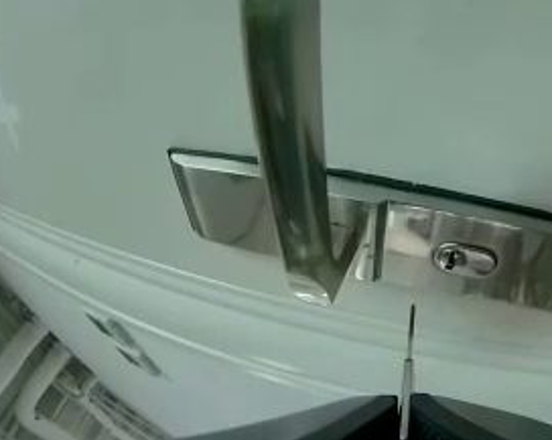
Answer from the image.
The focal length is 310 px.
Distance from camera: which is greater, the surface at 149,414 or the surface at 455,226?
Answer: the surface at 149,414
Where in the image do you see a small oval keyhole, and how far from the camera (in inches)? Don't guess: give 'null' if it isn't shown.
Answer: 463,262, 6 in
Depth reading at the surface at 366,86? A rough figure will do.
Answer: Somewhere near 6 in.
